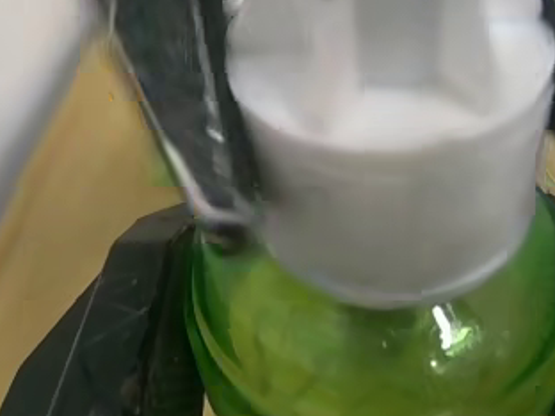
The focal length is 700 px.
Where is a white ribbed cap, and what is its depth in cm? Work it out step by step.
Position in the image: (392, 52)
Edge pixels: (235, 19), (539, 19)
Span in the image = 539 - 235 = 304 px
Real span ≈ 2.5 cm
Depth = focal length × real span / span in the image = 700 × 2.5 / 304 = 5.8 cm
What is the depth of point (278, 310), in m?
0.065
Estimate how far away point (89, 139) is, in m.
0.376
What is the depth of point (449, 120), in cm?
5.4
